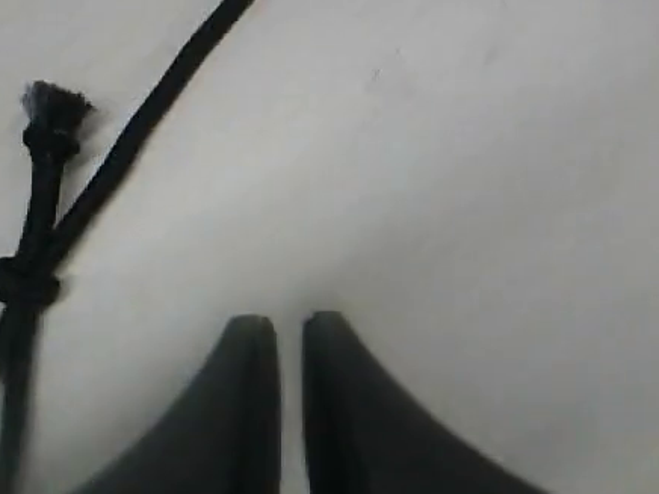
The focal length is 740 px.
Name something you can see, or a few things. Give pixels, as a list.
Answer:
- cord (180, 65)

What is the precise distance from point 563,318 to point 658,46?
9.5cm

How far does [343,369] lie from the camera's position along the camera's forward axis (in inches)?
3.77

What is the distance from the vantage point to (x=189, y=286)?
23.3 centimetres

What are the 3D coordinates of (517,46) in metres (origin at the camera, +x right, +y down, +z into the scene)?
(0.062, -0.067, 0.248)

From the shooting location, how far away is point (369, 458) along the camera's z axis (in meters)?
0.07

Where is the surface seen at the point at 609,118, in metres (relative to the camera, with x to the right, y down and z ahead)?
(0.091, -0.042, 0.250)

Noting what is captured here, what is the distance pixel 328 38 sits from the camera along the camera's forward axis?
0.24m

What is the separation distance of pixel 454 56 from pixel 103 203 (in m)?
0.12

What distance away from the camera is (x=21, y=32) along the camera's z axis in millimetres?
234

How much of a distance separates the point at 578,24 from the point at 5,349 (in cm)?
21.1

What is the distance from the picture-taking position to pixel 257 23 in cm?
24.1

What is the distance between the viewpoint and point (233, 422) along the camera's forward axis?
3.26 inches

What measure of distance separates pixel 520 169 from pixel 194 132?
10.7 centimetres

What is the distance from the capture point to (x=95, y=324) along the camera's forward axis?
9.13 inches
